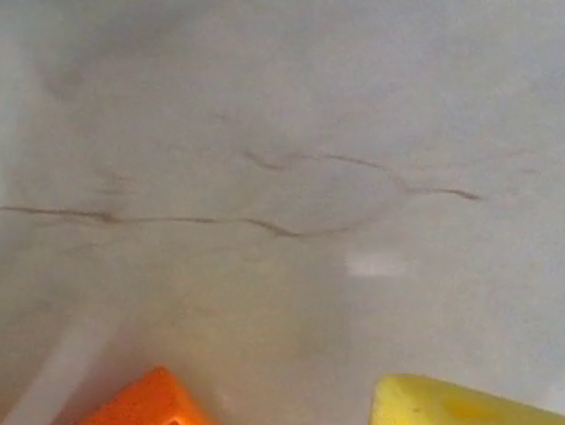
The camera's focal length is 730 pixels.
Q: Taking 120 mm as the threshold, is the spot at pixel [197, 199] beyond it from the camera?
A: No
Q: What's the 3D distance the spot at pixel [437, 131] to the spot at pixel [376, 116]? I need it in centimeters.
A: 0.9
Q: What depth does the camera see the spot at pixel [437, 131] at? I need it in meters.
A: 0.100
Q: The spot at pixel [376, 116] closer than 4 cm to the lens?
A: No
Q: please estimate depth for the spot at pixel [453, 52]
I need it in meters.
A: 0.096
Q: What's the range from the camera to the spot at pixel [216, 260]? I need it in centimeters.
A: 9.5
